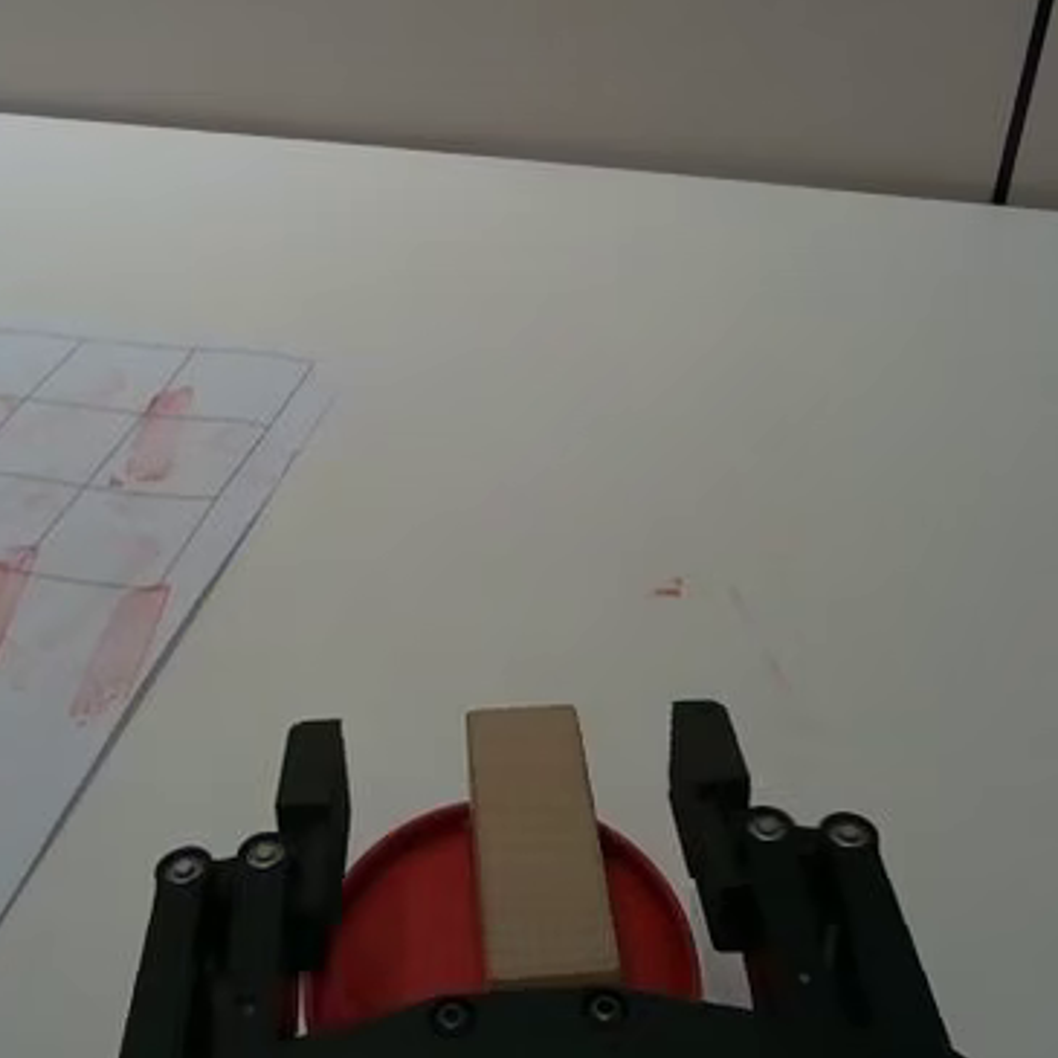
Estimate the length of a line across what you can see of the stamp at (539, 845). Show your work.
Real size ≈ 1.6 cm
Opposite edges: (474, 853), (598, 839)
Apparent size = sqrt((598 - 474)^2 + (853 - 839)^2) = 125 px
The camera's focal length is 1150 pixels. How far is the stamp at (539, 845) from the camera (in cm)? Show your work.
Depth = focal length * real size / apparent size = 1150 * 1.6 / 125 = 14.7 cm
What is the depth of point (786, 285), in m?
0.35
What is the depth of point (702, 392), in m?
0.32
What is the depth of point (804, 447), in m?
0.29
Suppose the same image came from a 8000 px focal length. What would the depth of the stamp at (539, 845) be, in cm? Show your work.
Depth = focal length * real size / apparent size = 8000 * 1.6 / 125 = 102.4 cm
